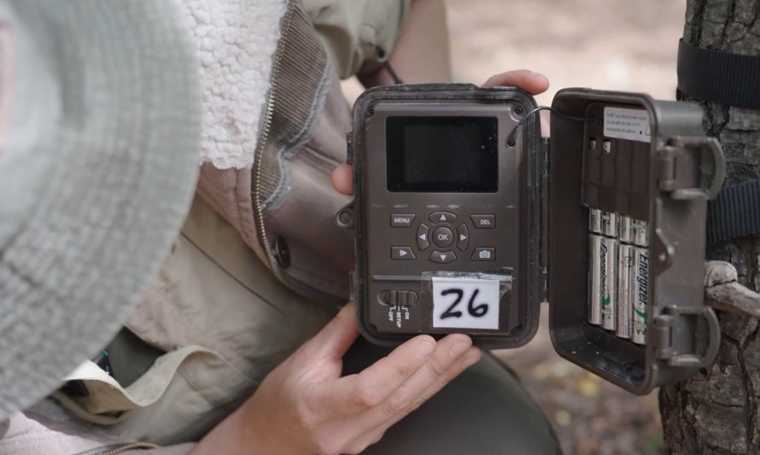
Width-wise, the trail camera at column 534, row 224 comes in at 188 mm.
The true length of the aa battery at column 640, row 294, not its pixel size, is 47 mm.
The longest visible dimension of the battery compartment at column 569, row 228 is 140 mm.
